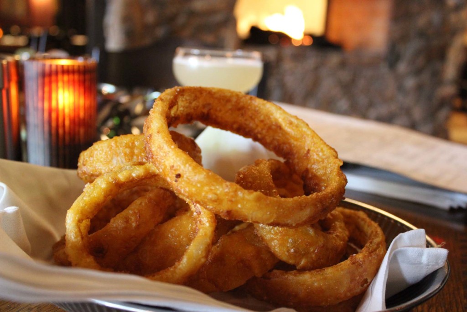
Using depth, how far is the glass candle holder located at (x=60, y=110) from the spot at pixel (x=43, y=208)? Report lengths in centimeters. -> 13.0 centimeters.
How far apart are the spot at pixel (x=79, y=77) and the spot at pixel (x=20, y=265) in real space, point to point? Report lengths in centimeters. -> 24.7 centimeters.
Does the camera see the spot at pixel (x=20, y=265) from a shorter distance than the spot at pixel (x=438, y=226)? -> Yes.
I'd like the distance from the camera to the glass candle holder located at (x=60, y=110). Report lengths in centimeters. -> 48.7 centimeters.
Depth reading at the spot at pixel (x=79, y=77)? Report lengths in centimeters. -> 49.2 centimeters.
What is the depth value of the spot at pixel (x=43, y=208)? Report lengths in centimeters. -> 37.7 centimeters.
